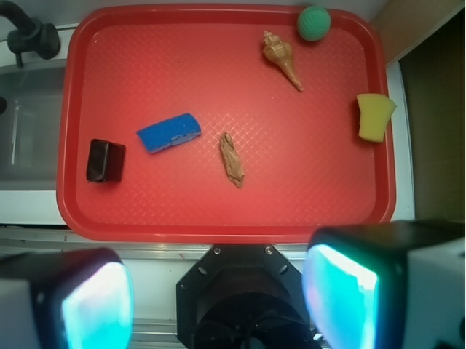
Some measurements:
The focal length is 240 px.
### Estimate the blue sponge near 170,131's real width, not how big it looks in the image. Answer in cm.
The blue sponge near 170,131 has a width of 3.2 cm.

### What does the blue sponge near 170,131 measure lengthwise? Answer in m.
The actual length of the blue sponge near 170,131 is close to 0.070 m.

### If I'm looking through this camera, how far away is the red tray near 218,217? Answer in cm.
The estimated depth of the red tray near 218,217 from the camera is 29.8 cm.

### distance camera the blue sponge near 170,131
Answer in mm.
The blue sponge near 170,131 has a depth from the camera of 282 mm.

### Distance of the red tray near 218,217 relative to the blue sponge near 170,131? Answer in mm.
The blue sponge near 170,131 and the red tray near 218,217 sit about 119 mm from each other.

